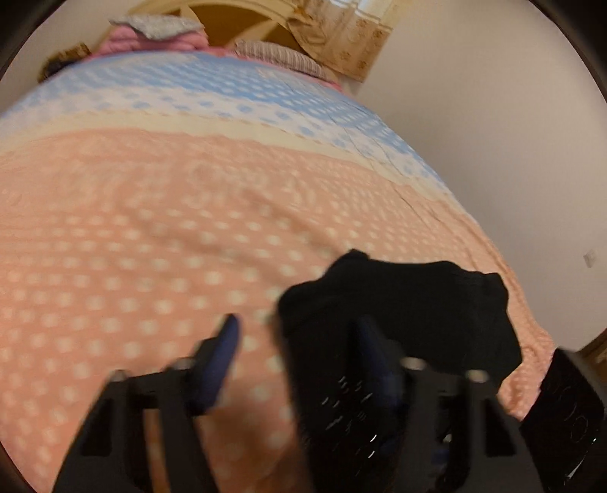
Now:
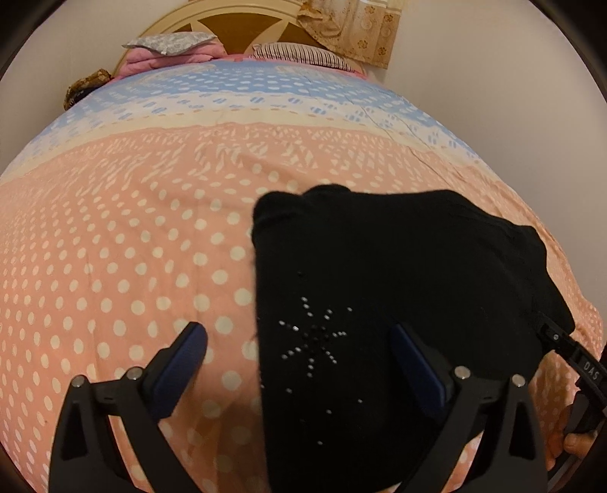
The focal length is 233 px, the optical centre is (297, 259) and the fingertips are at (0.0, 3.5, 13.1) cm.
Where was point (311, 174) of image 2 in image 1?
[319, 222]
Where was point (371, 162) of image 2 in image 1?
[365, 203]
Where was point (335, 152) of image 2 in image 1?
[332, 190]
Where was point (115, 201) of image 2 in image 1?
[96, 227]
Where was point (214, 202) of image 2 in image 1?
[225, 252]
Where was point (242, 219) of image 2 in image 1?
[260, 278]
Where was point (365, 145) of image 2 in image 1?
[355, 181]
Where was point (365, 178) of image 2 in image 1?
[364, 226]
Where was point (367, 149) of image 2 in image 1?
[357, 186]
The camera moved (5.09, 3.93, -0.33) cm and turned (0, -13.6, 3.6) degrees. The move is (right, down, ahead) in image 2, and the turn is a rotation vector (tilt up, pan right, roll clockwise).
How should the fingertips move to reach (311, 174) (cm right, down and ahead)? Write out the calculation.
Match in image 1: (319, 222)
Lens distortion: small
Corrected for the turn = (319, 222) rotated by (0, 13.6, -3.6) degrees = (375, 217)
Shift in x = 375 - 311 = 64 px
Pixels from centre = 375 - 297 = 78 px
Depth = (focal length · move right - pixels from centre · move ahead) / shift = (233 · 5.09 - 78 · (-0.33)) / 64 = (1185.97 - (-25.74)) / 64 = 1211.71 / 64 = 18.9 cm
Right of the camera ≈ 1.3 cm
Down from the camera ≈ -7.2 cm
Offset = (right, down, depth) - fingertips = (1.3, -7.2, 18.9) - (0.0, 3.5, 13.1) = (1.3, -10.7, 5.8) cm
Between the fingers? no
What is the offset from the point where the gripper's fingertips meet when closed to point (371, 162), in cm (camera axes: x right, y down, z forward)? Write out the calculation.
Match in image 1: (365, 203)
Lens distortion: too large to triangulate
Depth by eye ≈ 24.1 cm
Right of the camera ≈ 8.6 cm
Down from the camera ≈ -11.2 cm
Offset = (right, down, depth) - fingertips = (8.6, -11.2, 24.1) - (0.0, 3.5, 13.1) = (8.6, -14.7, 11.0) cm
Between the fingers? no
